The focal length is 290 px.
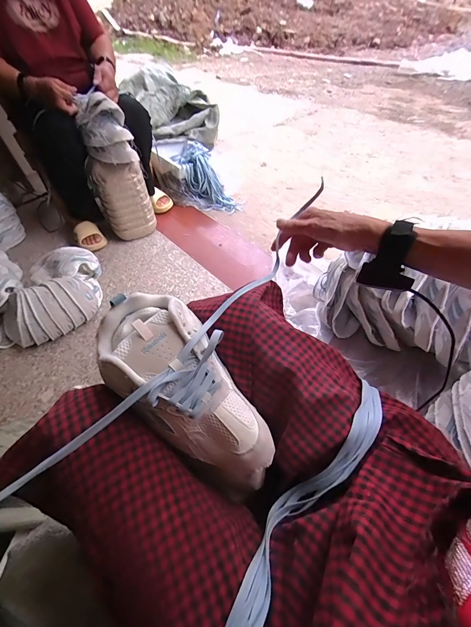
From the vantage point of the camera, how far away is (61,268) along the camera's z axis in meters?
0.955

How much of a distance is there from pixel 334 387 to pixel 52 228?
53.36 inches

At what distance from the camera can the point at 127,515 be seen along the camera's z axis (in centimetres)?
26.0

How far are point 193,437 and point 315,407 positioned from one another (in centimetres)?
13.9

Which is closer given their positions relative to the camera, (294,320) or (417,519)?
(417,519)

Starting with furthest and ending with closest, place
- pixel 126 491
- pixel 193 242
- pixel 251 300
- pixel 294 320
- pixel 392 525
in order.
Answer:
pixel 193 242 → pixel 294 320 → pixel 251 300 → pixel 126 491 → pixel 392 525

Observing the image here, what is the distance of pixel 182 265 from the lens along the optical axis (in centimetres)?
108.8

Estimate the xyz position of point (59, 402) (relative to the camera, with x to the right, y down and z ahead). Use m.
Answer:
(-0.192, 0.097, 0.316)

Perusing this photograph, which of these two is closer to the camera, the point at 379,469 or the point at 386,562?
the point at 386,562

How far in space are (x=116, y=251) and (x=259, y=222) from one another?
1.995 ft

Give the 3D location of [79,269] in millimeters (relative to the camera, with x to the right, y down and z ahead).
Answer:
(-526, -149, 973)

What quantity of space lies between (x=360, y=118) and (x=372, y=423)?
2.464 m

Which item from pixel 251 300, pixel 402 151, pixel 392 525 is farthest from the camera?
pixel 402 151

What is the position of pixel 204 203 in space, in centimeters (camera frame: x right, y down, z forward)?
(-14.1, -50.0, 131.8)

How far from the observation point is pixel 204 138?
144.4cm

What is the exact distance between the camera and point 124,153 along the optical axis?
0.919 m

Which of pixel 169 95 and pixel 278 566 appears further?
pixel 169 95

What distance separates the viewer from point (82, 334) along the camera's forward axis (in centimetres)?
92.6

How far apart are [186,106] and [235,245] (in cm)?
103.2

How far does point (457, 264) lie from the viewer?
351 mm

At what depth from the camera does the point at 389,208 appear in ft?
4.718

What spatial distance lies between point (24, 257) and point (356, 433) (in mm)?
1344

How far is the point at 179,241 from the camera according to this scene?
1.179m
